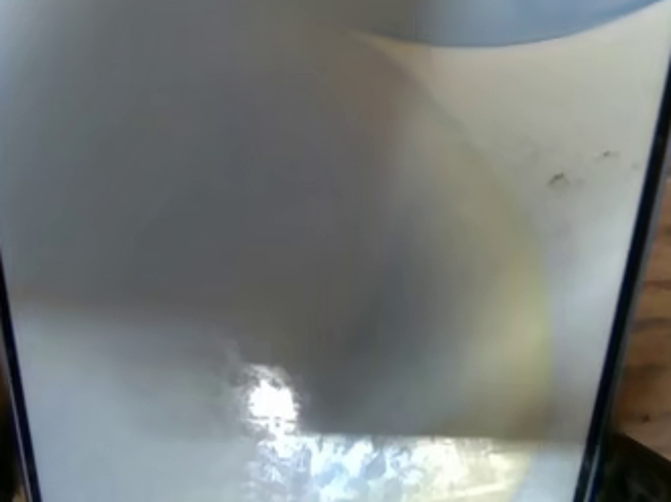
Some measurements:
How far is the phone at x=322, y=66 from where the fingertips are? about 0.057 m
